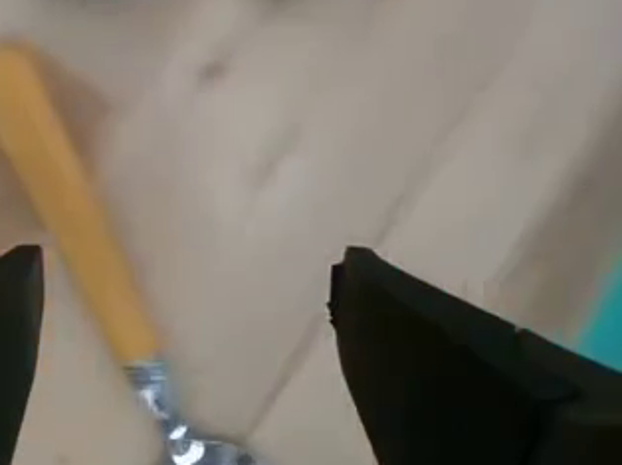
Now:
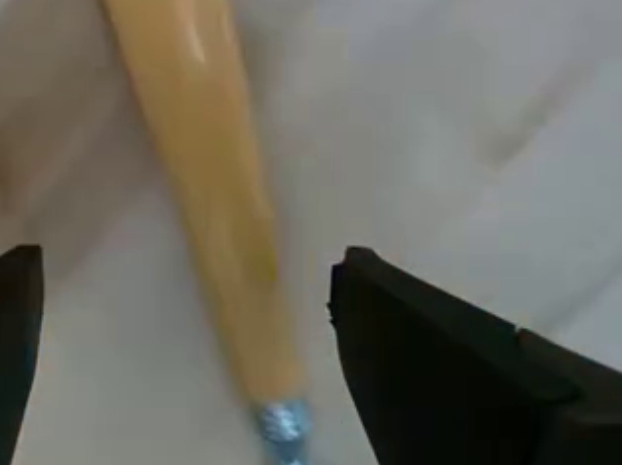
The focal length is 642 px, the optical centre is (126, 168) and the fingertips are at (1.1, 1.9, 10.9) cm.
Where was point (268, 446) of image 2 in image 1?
[149, 403]
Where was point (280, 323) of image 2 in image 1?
[137, 306]
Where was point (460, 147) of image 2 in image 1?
[228, 185]
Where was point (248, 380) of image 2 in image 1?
[119, 348]
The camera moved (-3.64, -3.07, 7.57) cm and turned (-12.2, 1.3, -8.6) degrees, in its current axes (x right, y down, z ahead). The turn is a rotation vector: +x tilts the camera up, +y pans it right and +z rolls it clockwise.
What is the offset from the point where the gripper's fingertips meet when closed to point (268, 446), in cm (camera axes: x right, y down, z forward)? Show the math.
Same point in image 1: (149, 403)
Lens distortion: small
With the camera's turn undone = (149, 403) rotated by (12.2, -1.3, 8.6) degrees = (110, 257)
Disparity in y = 257 − 446 = -189 px
Pixels from centre = 257 − 168 = 89 px
Depth = (focal length × move down − pixels from centre × move ahead) ÷ disparity = (642 × (-3.07) − 89 × 7.57) ÷ (-189) = (-1970.94 − 673.73) ÷ (-189) = -2644.67 ÷ (-189) = 14.0 cm
Right of the camera = (x − centre x) × depth ÷ focal length = (268 − 126) × 14.0 ÷ 642 = 3.1 cm
Down from the camera = (y − centre y) × depth ÷ focal length = (446 − 168) × 14.0 ÷ 642 = 6.1 cm
From the fingertips = (right, down, depth) − fingertips = (3.1, 6.1, 14.0) − (1.1, 1.9, 10.9) = (2.0, 4.2, 3.1) cm
Would the fingertips close on that exact spot? no
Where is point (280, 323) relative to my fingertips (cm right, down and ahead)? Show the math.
Same point in image 1: (137, 306)
Lens distortion: small
With the camera's turn undone = (137, 306) rotated by (12.2, -1.3, 8.6) degrees = (112, 167)
Disparity in x = 112 − 280 = -168 px
Pixels from centre = 112 − 126 = -14 px
Depth = (focal length × move right − pixels from centre × move ahead) ÷ disparity = (642 × (-3.64) − (-14) × 7.57) ÷ (-168) = (-2336.88 − (-105.98)) ÷ (-168) = -2230.9 ÷ (-168) = 13.3 cm
Right of the camera = (x − centre x) × depth ÷ focal length = (280 − 126) × 13.3 ÷ 642 = 3.2 cm
Down from the camera = (y − centre y) × depth ÷ focal length = (323 − 168) × 13.3 ÷ 642 = 3.2 cm
From the fingertips = (right, down, depth) − fingertips = (3.2, 3.2, 13.3) − (1.1, 1.9, 10.9) = (2.1, 1.3, 2.4) cm
Would the fingertips close on that exact spot? no
